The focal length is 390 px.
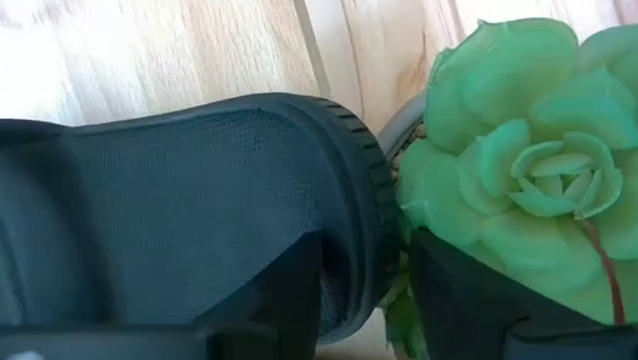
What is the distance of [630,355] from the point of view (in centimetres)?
3.7

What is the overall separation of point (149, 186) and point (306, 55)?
7.1 cm

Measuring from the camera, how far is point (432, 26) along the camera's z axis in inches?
9.81

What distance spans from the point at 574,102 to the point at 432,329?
0.064 meters

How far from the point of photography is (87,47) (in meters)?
0.172

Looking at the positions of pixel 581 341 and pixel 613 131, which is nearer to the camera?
pixel 581 341

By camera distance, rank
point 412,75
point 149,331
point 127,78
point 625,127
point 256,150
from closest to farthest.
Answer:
point 149,331, point 625,127, point 256,150, point 127,78, point 412,75

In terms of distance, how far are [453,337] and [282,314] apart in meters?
0.036

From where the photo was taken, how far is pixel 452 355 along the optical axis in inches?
3.04

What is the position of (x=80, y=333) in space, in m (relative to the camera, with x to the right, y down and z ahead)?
(-0.022, 0.014, 0.036)

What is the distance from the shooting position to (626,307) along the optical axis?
0.285 ft

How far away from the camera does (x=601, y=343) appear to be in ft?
0.131

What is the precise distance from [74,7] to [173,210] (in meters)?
0.111

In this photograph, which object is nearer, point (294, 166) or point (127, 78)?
point (294, 166)

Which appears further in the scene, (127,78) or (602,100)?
(127,78)

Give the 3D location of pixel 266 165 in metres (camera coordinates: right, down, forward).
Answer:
(-0.015, -0.004, 0.113)

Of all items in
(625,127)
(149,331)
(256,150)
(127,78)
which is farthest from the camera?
(127,78)

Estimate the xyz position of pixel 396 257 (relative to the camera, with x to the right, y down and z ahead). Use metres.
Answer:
(0.021, 0.021, 0.107)

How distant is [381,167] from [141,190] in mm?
88

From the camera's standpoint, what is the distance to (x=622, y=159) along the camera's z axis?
0.090 meters

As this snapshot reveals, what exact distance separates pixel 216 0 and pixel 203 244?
3.41 inches

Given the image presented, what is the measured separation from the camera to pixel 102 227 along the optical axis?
15.0 centimetres

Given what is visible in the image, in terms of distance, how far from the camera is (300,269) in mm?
81
